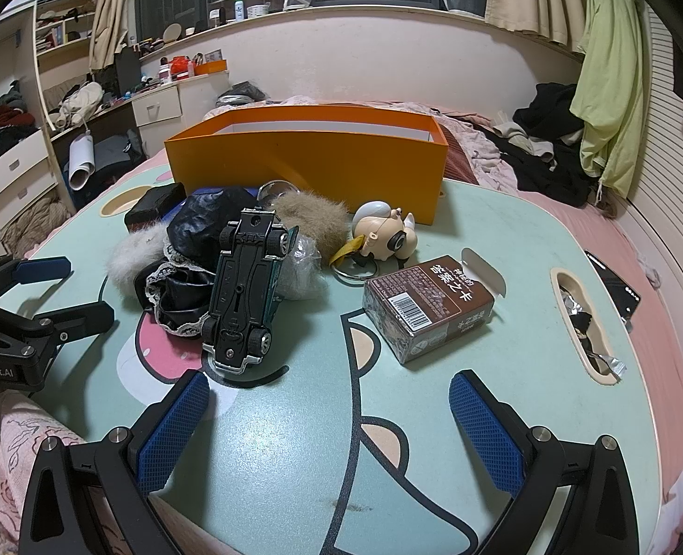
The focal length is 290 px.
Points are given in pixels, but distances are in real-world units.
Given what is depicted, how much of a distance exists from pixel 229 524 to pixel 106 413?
3.20 inches

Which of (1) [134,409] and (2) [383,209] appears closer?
(1) [134,409]

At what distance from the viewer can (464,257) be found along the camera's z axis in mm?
169

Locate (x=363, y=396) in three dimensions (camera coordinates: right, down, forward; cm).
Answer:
(0.9, 4.7, 10.7)

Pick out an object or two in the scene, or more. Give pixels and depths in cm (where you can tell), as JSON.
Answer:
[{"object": "phone", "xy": [614, 282]}, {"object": "brown fur puff", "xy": [314, 217]}, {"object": "figurine keychain", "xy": [386, 238], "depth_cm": 15.4}, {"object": "brown carton", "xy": [432, 305], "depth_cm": 12.1}, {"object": "toy car", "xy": [241, 287], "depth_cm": 10.9}, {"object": "orange box", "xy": [307, 165], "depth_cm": 19.4}]

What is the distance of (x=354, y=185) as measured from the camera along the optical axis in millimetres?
200

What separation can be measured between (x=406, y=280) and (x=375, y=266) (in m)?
0.036

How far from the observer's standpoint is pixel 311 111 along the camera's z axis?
0.273 m

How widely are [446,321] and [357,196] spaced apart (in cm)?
12.3

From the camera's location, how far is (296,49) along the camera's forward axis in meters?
0.990

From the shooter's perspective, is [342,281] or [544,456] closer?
[544,456]

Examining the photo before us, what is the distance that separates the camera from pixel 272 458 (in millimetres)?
87

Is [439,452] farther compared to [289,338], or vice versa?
[289,338]

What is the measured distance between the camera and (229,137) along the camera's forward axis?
18.2 cm

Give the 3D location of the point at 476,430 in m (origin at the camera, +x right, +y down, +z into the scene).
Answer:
(0.048, 0.052, 0.082)

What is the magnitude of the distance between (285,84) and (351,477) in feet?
4.698

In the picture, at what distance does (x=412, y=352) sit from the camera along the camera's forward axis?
116 millimetres

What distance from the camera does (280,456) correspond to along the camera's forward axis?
0.088 metres
